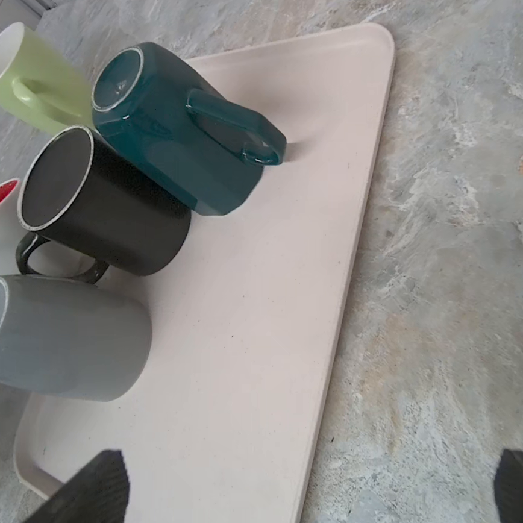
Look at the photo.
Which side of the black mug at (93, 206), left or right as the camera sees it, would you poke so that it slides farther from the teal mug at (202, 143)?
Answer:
right
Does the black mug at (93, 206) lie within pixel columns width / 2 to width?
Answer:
no
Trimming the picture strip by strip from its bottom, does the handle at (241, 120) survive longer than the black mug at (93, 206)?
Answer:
yes
